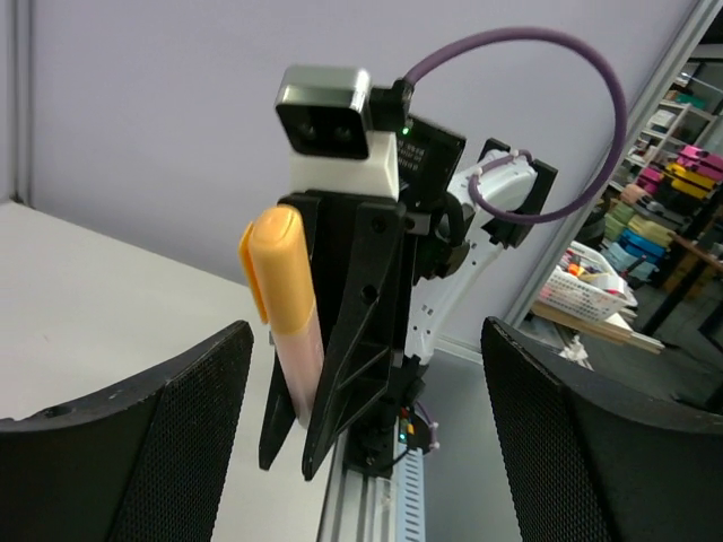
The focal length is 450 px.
Ignoring sideways offset, the capped pen at pixel (279,276) is ahead of the fingertips along the gripper's pointing direction by 7 mm.
